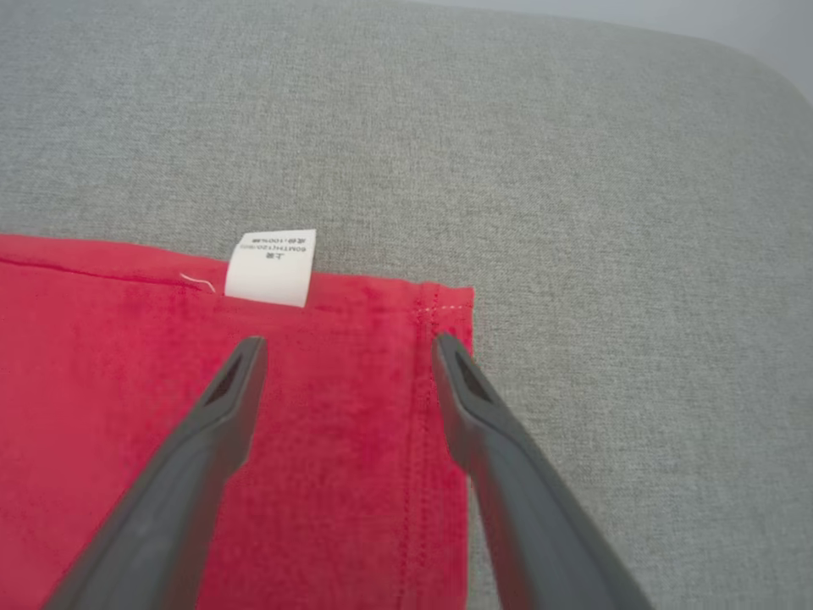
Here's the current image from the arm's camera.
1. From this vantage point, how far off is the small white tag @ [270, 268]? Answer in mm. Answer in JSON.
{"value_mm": 139}
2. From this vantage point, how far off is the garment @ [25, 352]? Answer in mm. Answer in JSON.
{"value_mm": 133}
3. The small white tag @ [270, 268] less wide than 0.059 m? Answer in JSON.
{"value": true}
